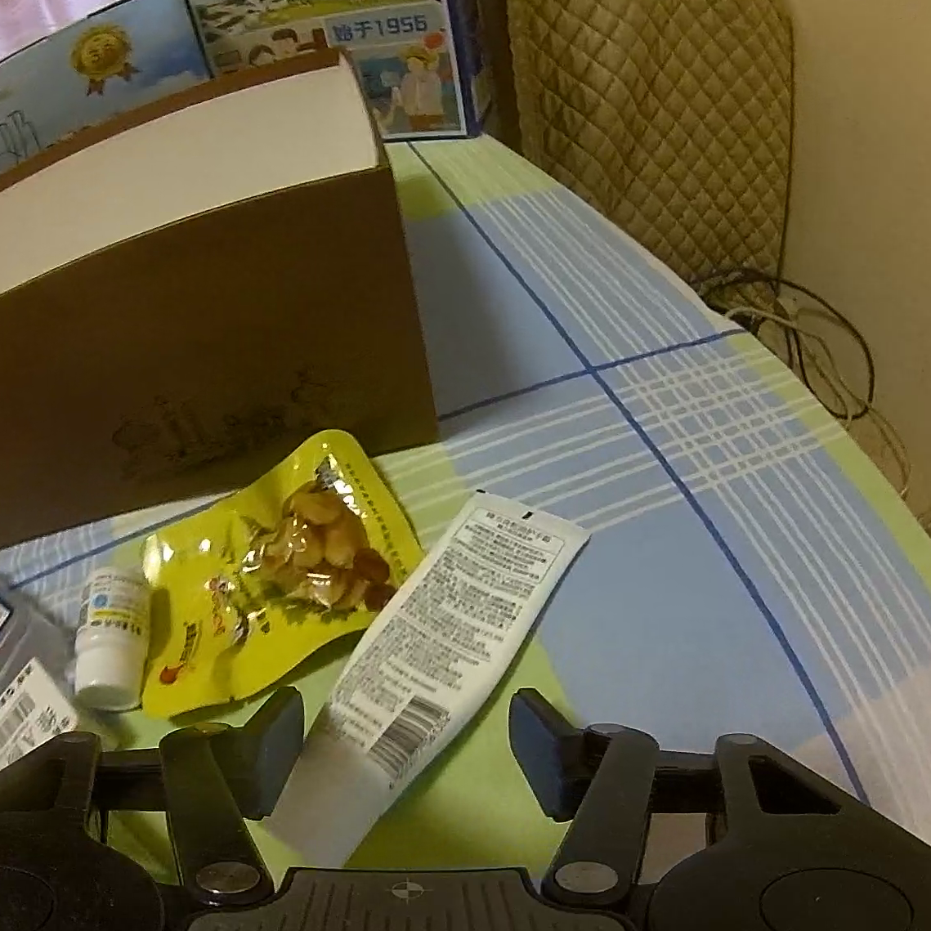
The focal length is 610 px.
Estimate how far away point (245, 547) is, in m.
0.21
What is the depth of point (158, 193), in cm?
33.6
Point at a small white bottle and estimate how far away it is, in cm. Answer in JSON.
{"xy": [110, 640], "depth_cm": 19.0}
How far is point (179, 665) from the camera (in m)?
0.20
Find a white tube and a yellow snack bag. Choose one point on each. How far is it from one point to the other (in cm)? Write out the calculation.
White tube: pixel (449, 636), depth ≈ 18.5 cm
Yellow snack bag: pixel (278, 579), depth ≈ 20.3 cm
Difference in the image plane ≈ 5.9 cm
Depth difference = 20.3 − 18.5 = 1.8 cm
Total distance = √(difference in the image plane² + depth difference²) = √(5.9² + 1.8²) = 6.2 cm
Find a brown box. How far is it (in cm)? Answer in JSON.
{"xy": [123, 350], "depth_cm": 18.0}
